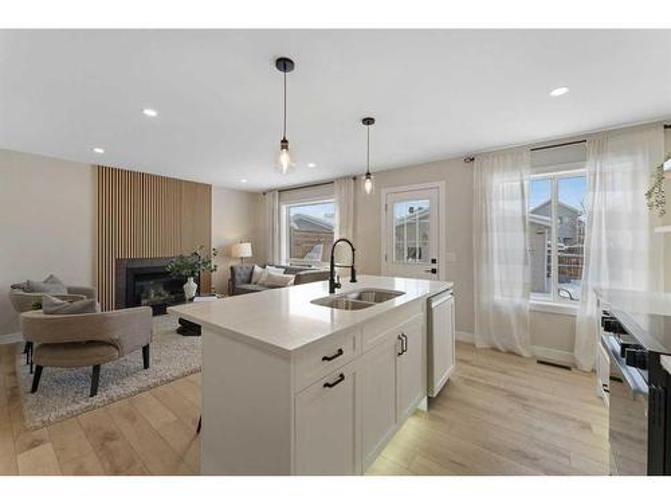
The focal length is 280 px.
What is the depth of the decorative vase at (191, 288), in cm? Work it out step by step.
Edge pixels: (189, 276), (191, 300)
True span ~ 37.1 cm
Apparent span = sqrt((191 - 189)**2 + (300 - 276)**2) = 24 px
Depth = focal length * true span / apparent span = 280 * 37.1 / 24 = 432.8 cm
